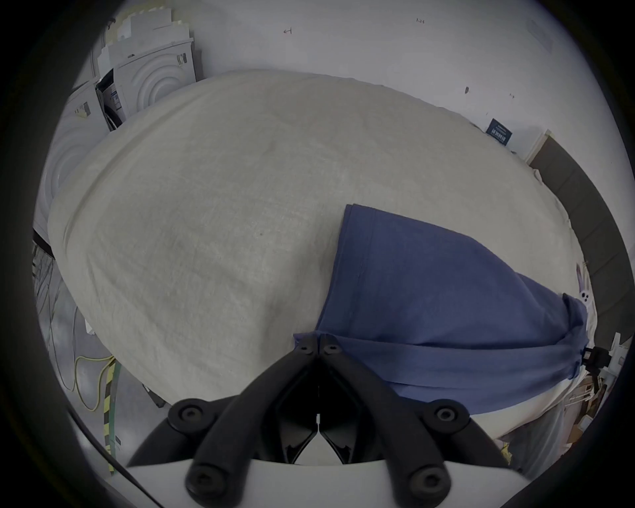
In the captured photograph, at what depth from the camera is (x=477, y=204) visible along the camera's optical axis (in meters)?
0.215

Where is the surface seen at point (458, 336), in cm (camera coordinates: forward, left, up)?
(12.5, -12.3, -7.2)

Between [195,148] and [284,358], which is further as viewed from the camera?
[195,148]

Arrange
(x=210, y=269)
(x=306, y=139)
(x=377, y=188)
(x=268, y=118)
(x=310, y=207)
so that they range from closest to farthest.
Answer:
(x=210, y=269)
(x=310, y=207)
(x=377, y=188)
(x=306, y=139)
(x=268, y=118)

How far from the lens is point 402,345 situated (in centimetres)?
12.1

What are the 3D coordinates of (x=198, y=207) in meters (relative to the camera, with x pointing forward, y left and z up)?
(0.162, 0.122, 0.048)

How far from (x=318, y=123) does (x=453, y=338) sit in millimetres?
337

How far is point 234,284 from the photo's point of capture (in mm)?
132

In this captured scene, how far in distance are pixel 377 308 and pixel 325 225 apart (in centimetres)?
8.2

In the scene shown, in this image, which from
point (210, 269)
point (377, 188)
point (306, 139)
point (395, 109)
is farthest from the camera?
point (395, 109)

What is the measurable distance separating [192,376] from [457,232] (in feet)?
0.935

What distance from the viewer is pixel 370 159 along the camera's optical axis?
0.221 m

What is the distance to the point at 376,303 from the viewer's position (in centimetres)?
13.4

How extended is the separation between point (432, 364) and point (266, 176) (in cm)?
23.6

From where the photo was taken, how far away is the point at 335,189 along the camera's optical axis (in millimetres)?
187

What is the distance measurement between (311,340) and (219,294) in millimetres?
78

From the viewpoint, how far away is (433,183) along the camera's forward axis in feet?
0.714

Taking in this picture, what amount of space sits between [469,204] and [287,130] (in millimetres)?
291

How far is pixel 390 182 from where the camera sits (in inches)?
8.00

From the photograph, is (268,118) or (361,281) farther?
(268,118)

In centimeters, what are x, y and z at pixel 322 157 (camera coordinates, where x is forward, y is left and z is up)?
(21.2, -0.6, 12.0)

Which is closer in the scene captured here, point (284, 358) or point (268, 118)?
point (284, 358)

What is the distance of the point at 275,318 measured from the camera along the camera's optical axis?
0.124m
